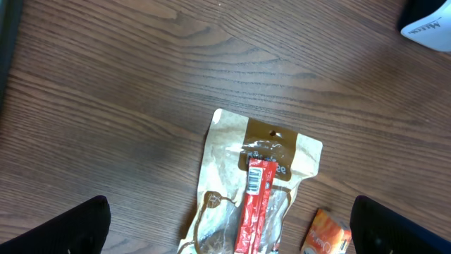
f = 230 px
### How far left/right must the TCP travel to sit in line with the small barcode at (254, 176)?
Right 1.3 in

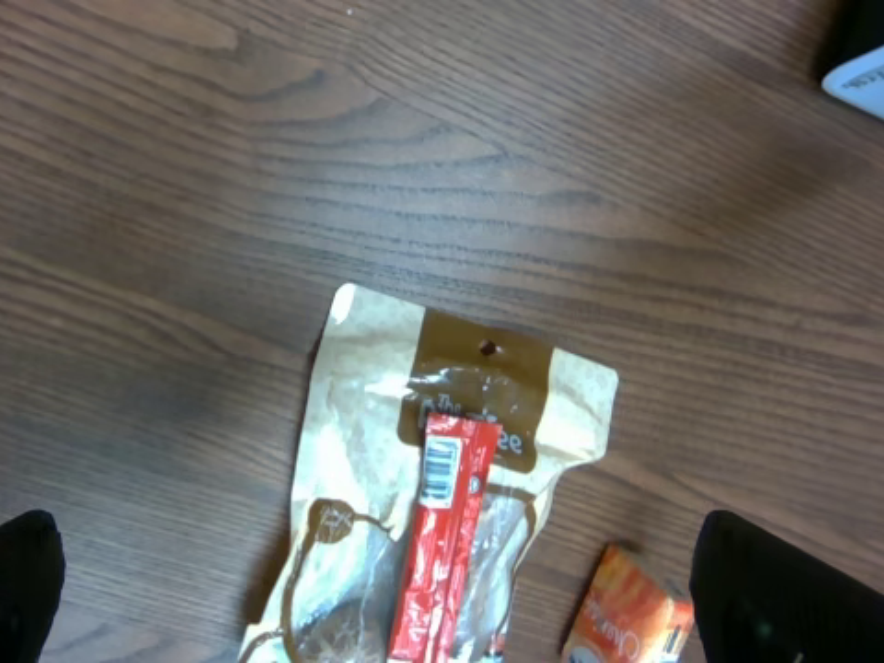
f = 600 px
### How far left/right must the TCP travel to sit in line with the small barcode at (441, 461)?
Right 1.3 in

